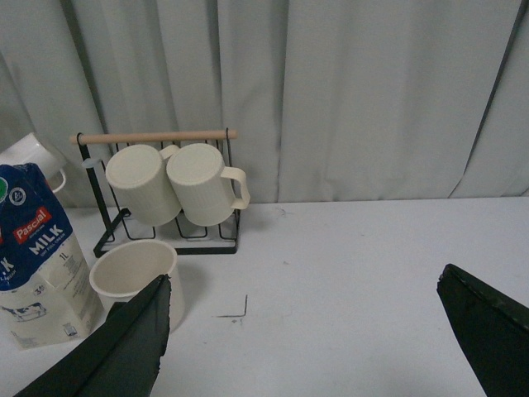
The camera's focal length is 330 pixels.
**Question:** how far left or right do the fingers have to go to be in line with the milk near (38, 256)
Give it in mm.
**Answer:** Left by 230 mm

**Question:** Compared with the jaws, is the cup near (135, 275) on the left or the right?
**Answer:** Left

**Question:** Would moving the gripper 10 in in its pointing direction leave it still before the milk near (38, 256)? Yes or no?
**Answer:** No

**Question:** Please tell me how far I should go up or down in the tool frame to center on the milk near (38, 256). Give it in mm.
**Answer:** Down by 136 mm

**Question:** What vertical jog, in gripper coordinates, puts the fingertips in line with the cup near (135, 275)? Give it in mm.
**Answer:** Down by 220 mm

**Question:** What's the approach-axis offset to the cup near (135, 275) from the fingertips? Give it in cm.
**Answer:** 23.8 cm

